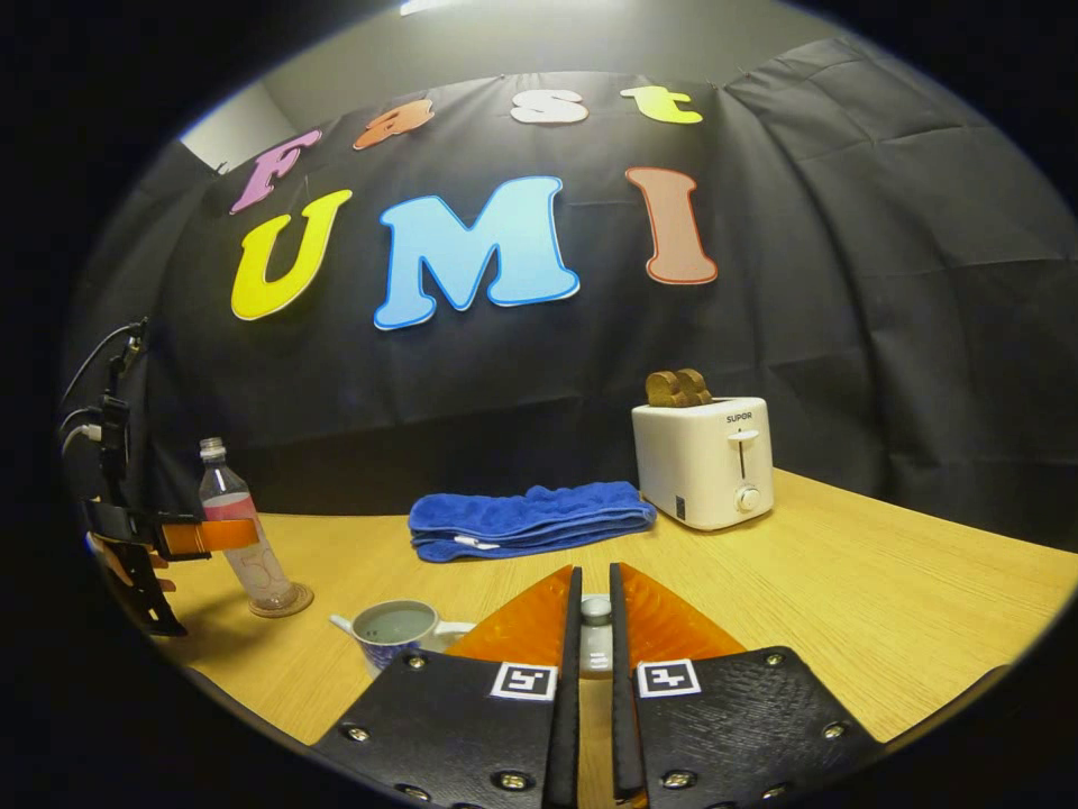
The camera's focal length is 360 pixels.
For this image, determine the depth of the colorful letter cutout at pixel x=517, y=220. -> 61.3 centimetres.
